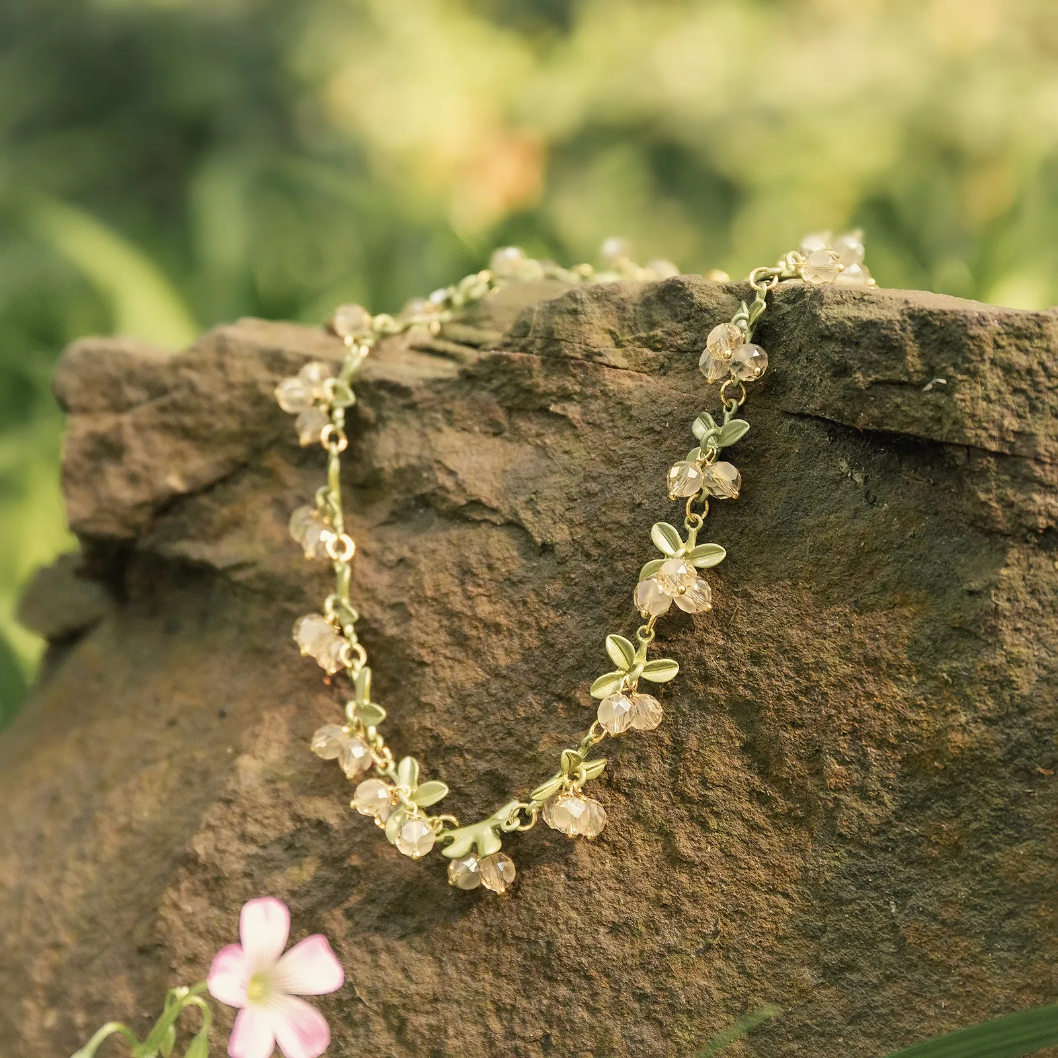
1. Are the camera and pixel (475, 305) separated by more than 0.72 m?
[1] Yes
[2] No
[2] No
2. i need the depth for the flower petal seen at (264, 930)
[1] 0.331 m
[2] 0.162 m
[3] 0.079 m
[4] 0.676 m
[1] 0.331 m
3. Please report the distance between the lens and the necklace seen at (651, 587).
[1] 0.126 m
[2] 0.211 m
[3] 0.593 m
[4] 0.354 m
[4] 0.354 m
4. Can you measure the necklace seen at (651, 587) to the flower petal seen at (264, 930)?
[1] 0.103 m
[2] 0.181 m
[1] 0.103 m
